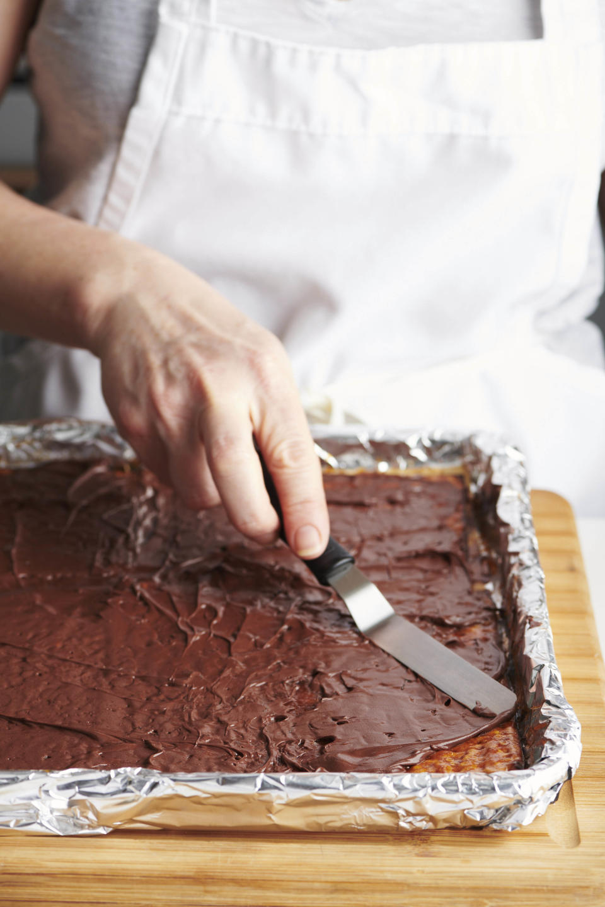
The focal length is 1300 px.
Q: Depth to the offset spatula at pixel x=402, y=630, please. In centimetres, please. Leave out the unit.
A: 58.4
